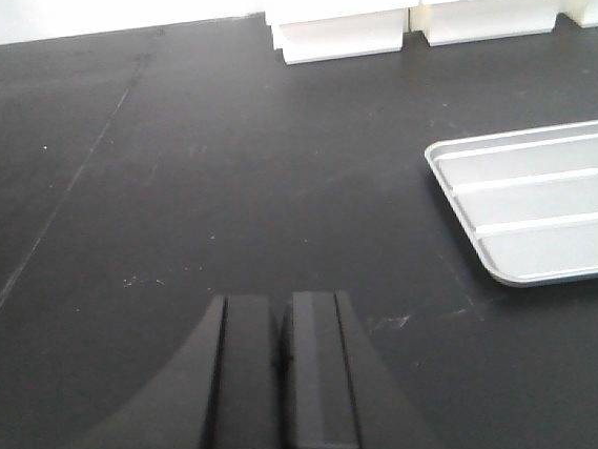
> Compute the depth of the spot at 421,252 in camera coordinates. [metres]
0.319
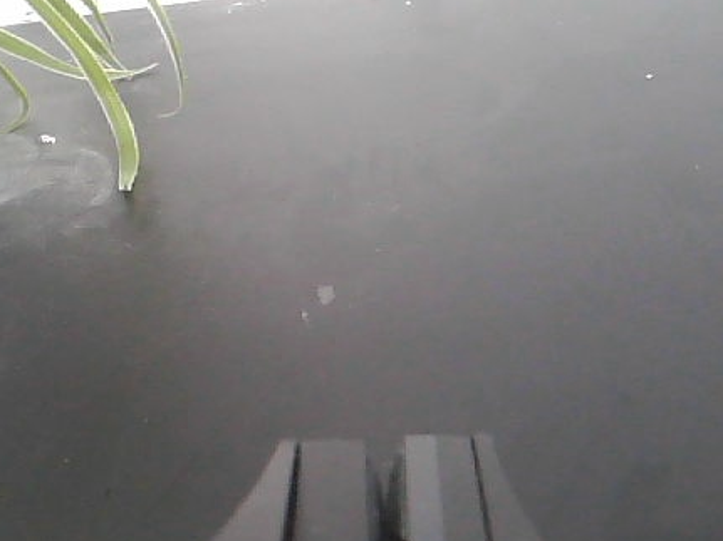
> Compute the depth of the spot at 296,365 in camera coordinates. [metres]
0.341
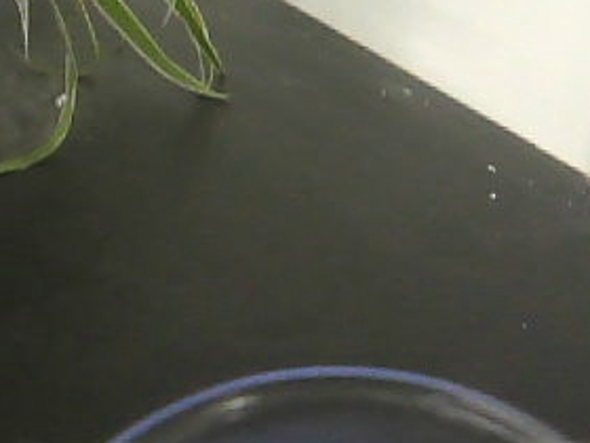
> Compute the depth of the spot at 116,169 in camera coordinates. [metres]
0.680
